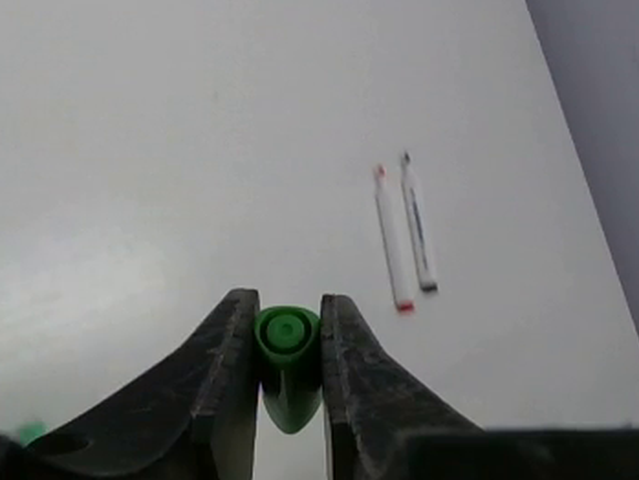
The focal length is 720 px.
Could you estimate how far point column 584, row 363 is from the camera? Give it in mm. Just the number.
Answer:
683
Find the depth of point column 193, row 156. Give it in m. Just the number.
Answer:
0.442
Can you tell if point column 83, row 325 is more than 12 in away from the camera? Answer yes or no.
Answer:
Yes.
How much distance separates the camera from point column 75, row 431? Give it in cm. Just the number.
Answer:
7.8
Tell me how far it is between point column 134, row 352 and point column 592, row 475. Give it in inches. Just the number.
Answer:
14.8
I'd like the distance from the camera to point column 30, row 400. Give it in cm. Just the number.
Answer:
34.8
